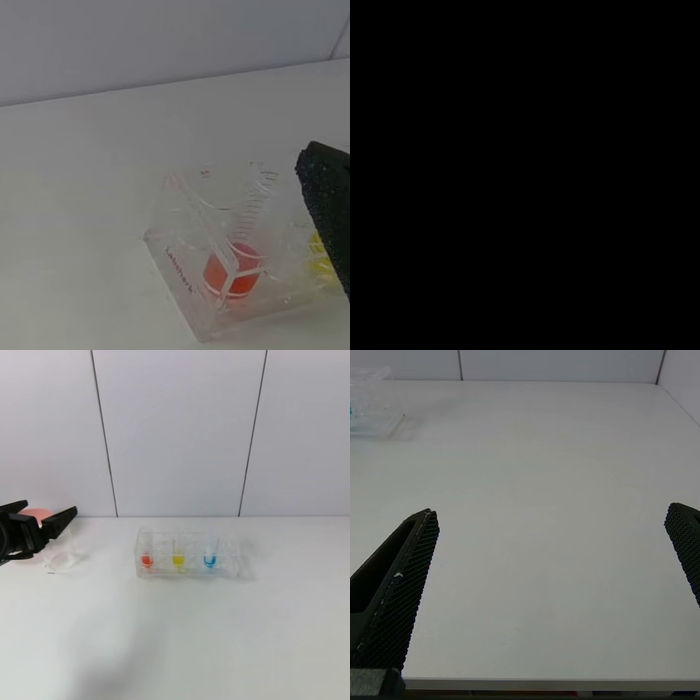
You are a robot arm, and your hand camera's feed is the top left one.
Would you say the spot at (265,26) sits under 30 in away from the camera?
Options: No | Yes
Yes
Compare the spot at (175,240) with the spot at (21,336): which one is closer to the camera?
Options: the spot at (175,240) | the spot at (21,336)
the spot at (21,336)
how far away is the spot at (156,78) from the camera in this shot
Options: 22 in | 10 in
22 in
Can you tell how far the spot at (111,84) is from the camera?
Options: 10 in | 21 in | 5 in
21 in
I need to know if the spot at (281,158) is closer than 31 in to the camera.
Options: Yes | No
Yes
